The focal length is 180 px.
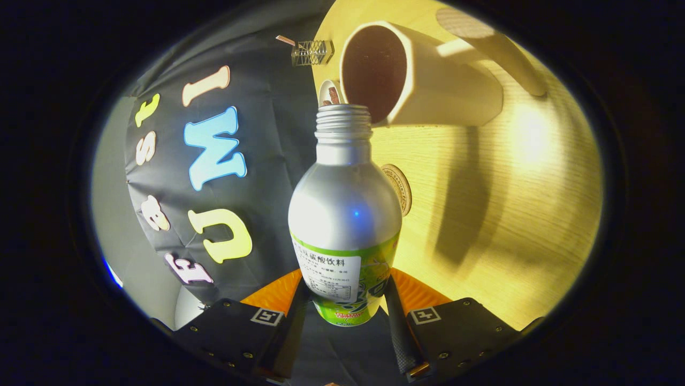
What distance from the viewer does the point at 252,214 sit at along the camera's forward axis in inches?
26.61

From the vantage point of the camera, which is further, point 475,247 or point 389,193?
point 475,247

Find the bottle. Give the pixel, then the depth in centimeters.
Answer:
[345,214], 7.4 centimeters

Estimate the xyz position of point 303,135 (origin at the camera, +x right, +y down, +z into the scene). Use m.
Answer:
(-0.177, -0.296, 0.649)

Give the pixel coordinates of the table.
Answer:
(535, 214)

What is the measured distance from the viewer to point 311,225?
77 millimetres

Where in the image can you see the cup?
(428,80)

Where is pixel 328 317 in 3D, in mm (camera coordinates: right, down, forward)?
(-16, 117, 119)

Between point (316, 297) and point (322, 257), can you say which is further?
point (316, 297)

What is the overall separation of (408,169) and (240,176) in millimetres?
656

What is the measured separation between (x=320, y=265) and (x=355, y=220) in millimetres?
35

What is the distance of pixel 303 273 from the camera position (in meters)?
0.10

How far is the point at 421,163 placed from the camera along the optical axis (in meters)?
0.23

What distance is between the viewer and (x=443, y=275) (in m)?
0.24

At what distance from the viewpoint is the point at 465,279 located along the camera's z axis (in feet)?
0.62

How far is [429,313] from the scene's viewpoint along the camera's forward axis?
0.06 m

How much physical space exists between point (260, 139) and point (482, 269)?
791 mm

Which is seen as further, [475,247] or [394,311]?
[475,247]

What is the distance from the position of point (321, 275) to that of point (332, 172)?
0.06 m

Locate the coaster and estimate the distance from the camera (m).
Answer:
(400,187), 0.285 m

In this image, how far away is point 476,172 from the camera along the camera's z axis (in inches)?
5.81
